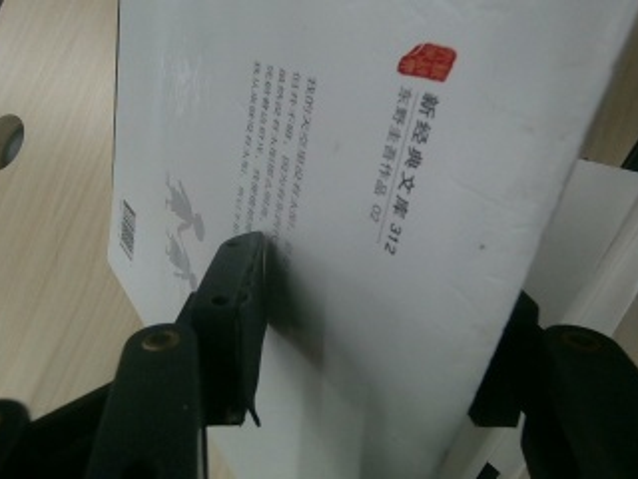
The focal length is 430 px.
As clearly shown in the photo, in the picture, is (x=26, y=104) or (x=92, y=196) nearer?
(x=92, y=196)

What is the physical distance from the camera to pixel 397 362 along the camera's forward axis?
3.27 inches

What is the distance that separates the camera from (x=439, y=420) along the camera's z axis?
7.8 cm

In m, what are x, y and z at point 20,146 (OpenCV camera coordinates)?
(-0.248, -0.077, 0.347)

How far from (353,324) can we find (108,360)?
9.16 inches

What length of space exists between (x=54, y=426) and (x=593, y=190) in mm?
145

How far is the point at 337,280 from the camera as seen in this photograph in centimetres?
9.2

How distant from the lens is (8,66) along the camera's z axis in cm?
36.5

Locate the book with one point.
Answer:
[357,200]

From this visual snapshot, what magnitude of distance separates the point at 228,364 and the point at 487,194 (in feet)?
0.17

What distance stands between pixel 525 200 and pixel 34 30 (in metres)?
0.45

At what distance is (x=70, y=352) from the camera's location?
0.28m

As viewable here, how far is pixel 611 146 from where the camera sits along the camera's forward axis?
0.690 feet

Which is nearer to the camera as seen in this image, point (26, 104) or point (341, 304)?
point (341, 304)

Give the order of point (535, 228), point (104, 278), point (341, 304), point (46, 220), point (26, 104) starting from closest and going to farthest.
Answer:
point (535, 228) < point (341, 304) < point (104, 278) < point (46, 220) < point (26, 104)

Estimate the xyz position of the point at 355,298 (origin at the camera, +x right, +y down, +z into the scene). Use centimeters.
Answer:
(0.7, 1.2, 8.9)

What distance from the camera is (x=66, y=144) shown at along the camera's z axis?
1.050 feet

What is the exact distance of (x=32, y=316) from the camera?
294 mm
